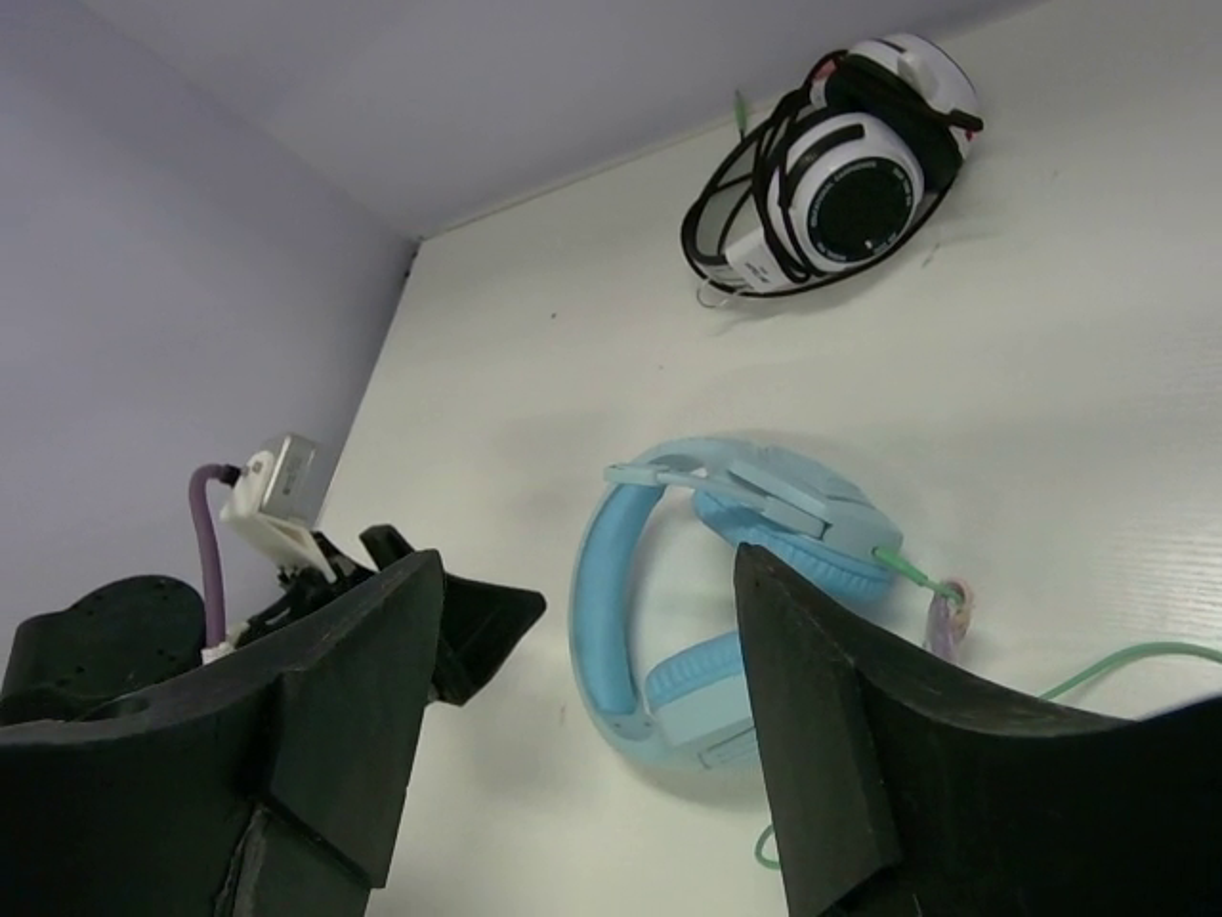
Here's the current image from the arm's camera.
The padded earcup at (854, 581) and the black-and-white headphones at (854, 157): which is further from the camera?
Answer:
The black-and-white headphones.
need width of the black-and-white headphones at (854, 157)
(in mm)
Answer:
Approximately 194 mm.
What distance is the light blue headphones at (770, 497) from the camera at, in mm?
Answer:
Approximately 374 mm.
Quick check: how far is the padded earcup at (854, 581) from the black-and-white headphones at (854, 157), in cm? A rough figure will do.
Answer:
Approximately 24 cm.
